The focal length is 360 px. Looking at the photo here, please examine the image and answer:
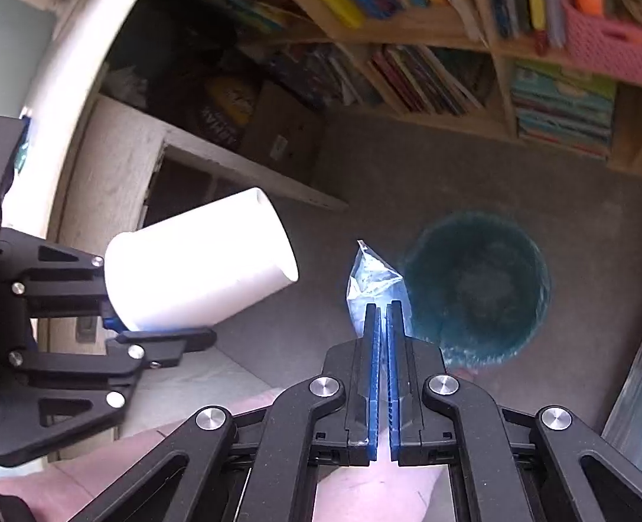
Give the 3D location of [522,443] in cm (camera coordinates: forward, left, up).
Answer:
(6.1, -4.0, -4.0)

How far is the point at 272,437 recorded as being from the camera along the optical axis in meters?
0.065

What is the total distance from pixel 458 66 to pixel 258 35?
0.440m

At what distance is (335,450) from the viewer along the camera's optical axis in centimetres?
6.8

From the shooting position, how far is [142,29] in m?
0.660

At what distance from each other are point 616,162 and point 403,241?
54.3cm

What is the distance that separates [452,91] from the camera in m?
0.704

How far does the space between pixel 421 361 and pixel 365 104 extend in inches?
36.64

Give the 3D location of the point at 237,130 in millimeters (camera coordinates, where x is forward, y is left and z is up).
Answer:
(753, 192, 281)

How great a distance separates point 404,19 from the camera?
486mm

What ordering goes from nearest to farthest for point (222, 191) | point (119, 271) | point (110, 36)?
point (119, 271) < point (110, 36) < point (222, 191)

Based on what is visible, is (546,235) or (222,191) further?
(222,191)

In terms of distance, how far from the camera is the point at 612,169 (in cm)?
59.2

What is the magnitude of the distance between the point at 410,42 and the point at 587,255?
1.874ft

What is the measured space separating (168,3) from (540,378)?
1135mm

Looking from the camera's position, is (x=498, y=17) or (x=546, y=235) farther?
(x=546, y=235)

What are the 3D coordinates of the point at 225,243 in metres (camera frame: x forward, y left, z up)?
(0.162, 0.044, 0.007)

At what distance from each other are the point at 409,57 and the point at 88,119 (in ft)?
1.892

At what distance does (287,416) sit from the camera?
0.233 feet

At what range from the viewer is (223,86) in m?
0.730

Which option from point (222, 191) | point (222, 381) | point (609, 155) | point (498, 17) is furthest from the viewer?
point (222, 191)

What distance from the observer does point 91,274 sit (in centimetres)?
16.7

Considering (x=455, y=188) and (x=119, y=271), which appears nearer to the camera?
(x=119, y=271)
